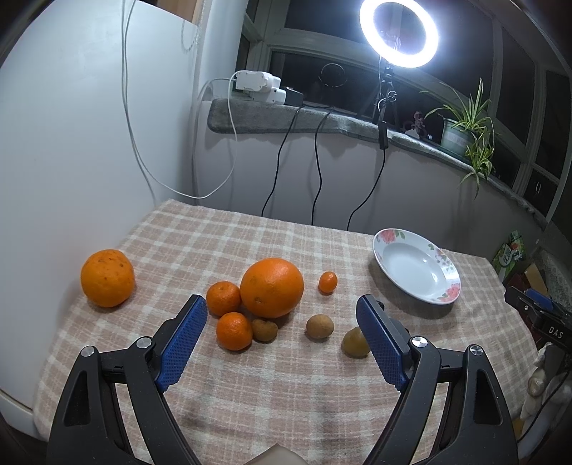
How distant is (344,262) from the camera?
1.081ft

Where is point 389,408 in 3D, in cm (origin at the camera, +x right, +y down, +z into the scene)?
(10.8, 17.1, 15.0)

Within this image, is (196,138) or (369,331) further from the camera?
(196,138)

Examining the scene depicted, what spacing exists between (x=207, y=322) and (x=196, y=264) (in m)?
0.092

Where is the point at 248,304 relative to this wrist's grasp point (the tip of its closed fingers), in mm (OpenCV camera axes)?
(-33, 31, 78)

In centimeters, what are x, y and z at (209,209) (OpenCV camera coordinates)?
(-13.5, -5.2, 39.2)

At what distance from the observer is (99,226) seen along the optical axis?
0.232 meters

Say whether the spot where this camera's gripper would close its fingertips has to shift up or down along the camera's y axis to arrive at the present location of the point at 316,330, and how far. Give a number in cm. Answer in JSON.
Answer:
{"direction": "down", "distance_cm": 6.0}

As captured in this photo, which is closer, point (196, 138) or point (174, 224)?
point (174, 224)

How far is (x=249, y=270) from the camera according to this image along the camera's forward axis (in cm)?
21.9

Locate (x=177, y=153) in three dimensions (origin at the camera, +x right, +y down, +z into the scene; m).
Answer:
(-0.237, -0.189, 0.431)

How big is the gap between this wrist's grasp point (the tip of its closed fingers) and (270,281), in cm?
7.5

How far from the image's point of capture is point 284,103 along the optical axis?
0.446 meters

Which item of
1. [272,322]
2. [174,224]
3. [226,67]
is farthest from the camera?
[226,67]

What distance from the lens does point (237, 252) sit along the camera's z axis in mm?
311

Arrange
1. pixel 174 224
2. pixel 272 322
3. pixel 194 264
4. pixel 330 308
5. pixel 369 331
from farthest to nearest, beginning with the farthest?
pixel 174 224 → pixel 194 264 → pixel 330 308 → pixel 272 322 → pixel 369 331

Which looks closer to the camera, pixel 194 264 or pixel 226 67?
pixel 194 264

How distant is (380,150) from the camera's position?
469 millimetres

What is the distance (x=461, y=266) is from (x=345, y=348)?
376 mm

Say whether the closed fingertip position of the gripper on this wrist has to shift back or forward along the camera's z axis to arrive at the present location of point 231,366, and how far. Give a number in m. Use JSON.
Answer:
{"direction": "forward", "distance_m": 0.047}

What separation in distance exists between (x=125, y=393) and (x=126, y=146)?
329mm

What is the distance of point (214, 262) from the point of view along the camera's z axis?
0.947 feet

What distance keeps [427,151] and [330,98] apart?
2.813 ft

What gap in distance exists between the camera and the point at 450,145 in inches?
19.26

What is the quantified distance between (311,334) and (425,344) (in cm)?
16.1

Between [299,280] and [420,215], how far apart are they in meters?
0.527

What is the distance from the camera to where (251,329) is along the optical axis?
202mm
